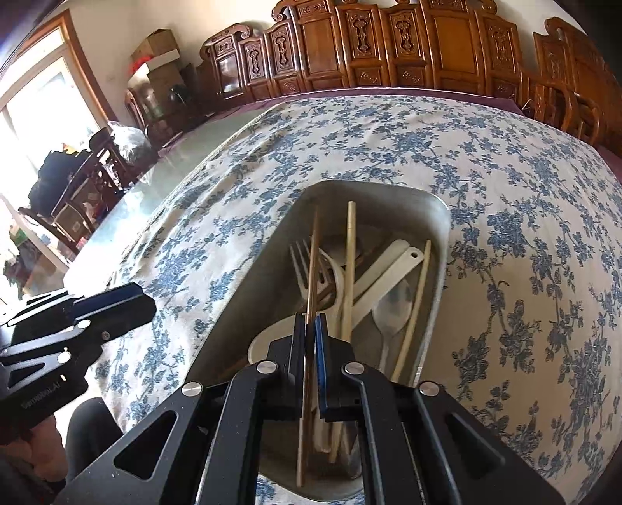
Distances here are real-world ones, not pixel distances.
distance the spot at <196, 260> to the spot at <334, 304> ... 19.3 centimetres
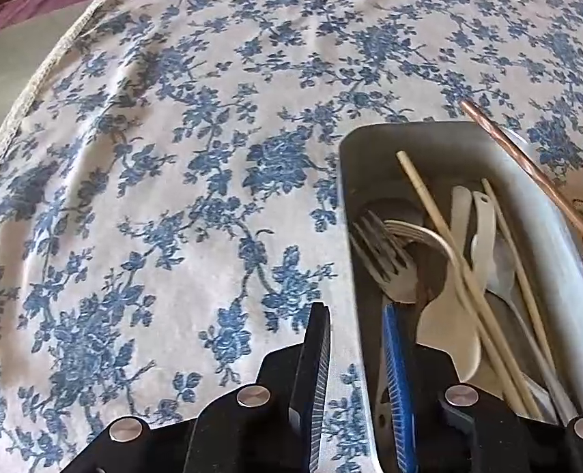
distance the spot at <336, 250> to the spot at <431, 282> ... 6.3 centimetres
